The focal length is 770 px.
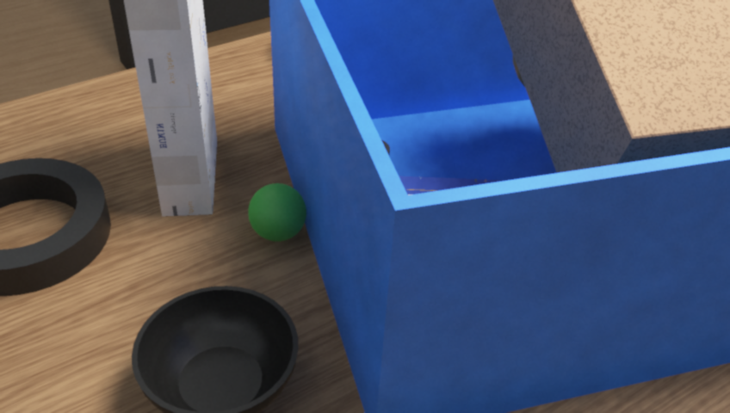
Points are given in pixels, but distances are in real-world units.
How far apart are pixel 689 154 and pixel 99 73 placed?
2.025 metres

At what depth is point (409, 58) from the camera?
618 millimetres

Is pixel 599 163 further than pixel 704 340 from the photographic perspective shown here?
No

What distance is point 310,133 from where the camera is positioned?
476 mm

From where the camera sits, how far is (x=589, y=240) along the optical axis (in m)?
0.357

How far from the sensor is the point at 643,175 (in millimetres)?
337

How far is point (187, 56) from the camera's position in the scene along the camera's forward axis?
0.468 m

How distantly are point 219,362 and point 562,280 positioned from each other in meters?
0.206

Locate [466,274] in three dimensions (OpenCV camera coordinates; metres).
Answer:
(0.046, 0.031, 0.349)

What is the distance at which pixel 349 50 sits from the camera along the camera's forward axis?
59.8 centimetres

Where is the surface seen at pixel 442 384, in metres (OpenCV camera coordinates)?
(0.040, 0.093, 0.402)

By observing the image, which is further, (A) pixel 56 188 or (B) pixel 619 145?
(A) pixel 56 188

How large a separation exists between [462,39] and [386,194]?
33.5cm

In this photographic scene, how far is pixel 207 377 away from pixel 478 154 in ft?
0.942

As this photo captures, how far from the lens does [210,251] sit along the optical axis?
0.527m

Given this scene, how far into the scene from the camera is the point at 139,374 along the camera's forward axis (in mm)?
408

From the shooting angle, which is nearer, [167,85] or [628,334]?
[628,334]
